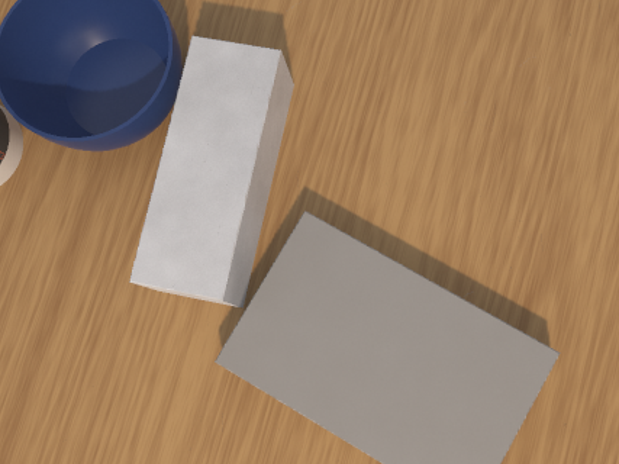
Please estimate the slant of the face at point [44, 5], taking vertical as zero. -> 6°
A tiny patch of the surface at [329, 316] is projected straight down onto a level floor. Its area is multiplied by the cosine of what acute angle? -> 0°
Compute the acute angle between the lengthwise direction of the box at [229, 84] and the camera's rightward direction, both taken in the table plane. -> 78°
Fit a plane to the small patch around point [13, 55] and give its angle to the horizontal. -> 83°
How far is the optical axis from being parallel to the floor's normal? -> 15°
